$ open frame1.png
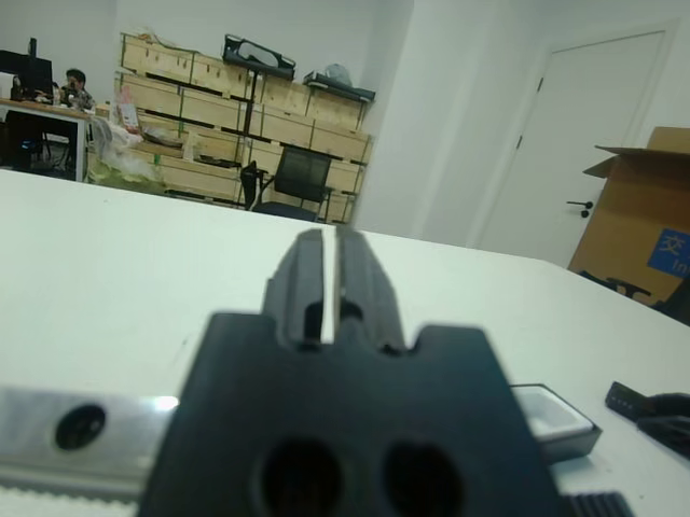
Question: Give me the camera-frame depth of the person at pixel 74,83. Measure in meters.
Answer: 2.74 m

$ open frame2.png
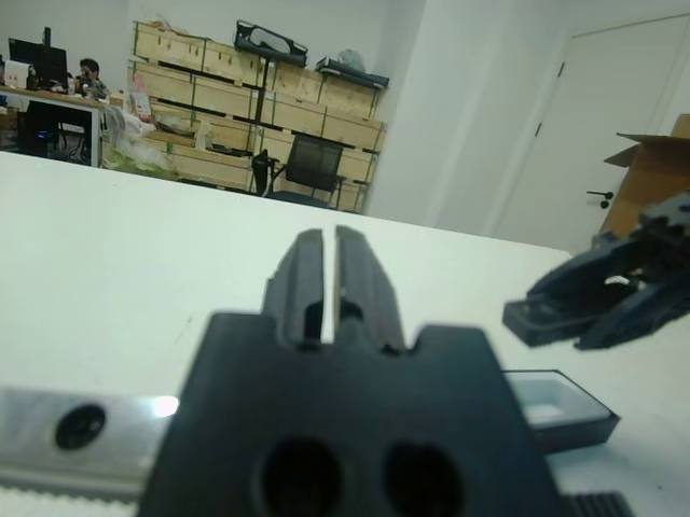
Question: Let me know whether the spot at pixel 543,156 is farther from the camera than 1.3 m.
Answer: Yes

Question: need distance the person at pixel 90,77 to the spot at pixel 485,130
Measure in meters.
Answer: 3.49 m

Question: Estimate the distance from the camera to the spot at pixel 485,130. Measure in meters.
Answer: 2.67 m

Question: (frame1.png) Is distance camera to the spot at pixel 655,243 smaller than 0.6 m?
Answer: No

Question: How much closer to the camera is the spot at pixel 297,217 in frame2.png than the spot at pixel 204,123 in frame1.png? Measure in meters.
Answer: 2.12 m

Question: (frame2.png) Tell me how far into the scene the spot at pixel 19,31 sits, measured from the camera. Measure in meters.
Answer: 2.65 m

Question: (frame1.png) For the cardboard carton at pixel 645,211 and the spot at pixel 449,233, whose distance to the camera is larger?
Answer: The spot at pixel 449,233

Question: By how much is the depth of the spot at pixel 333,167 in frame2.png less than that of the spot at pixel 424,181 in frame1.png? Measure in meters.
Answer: 0.37 m

